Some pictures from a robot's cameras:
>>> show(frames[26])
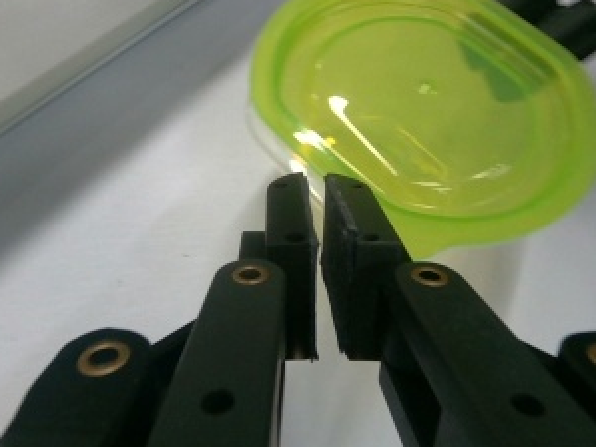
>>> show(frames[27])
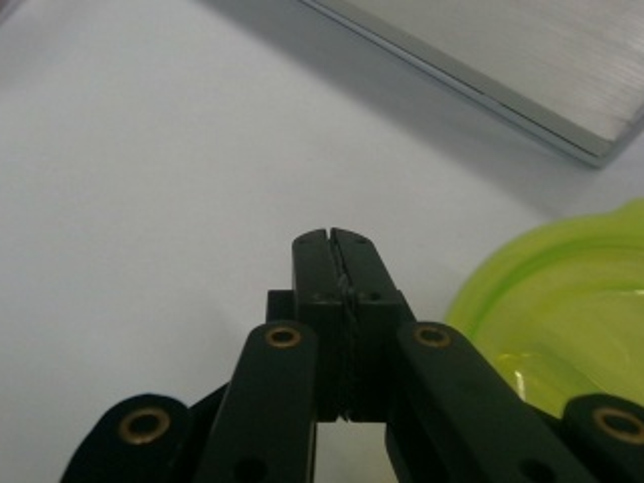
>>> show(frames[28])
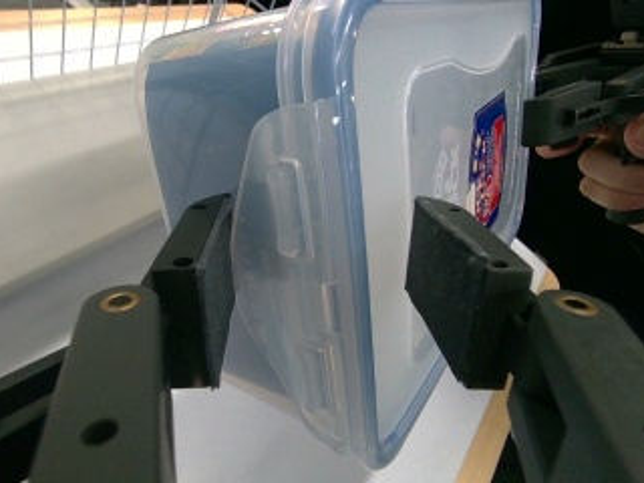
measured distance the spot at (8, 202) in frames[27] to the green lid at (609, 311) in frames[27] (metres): 0.252
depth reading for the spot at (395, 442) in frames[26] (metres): 0.137
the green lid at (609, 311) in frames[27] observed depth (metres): 0.170
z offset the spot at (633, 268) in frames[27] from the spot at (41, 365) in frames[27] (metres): 0.026
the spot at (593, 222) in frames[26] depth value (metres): 0.206
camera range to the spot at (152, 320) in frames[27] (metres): 0.164
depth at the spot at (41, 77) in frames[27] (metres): 0.225
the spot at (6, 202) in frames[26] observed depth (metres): 0.151
